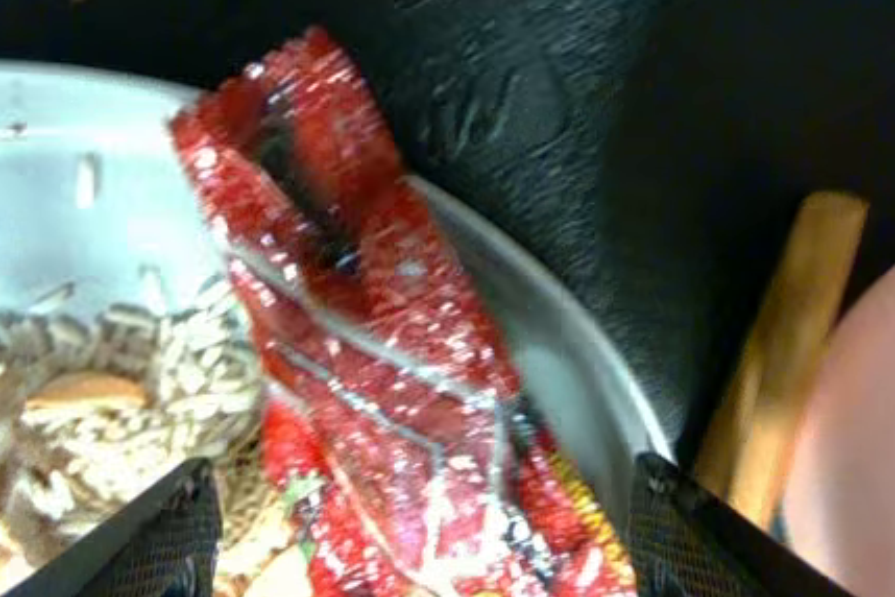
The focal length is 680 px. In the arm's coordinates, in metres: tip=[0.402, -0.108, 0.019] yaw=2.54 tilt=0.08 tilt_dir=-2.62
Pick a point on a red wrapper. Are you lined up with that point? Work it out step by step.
Red wrapper: pixel (366, 376)
Where the gripper would land: (422, 491)
Gap right in the picture ≈ -0.007 m
Gap up in the picture ≈ 0.021 m
Picture right, in the arm's axes = (cos(yaw), sin(yaw)) = (cos(2.54), sin(2.54)) = (-0.824, 0.566)
Picture up, in the arm's axes = (-sin(yaw), cos(yaw)) = (-0.566, -0.824)
Move = gap right × picture right + gap up × picture up = -0.007 × (-0.824, 0.566) + 0.021 × (-0.566, -0.824) = (-0.006, -0.021) m
Target = tip + move = (0.402, -0.108) + (-0.006, -0.021) = (0.396, -0.129) m
Length of the move = √((-0.006)² + (-0.021)²) = 0.022 m
Lined up (within 0.02 m)? 0.022 ≥ 0.02, so no
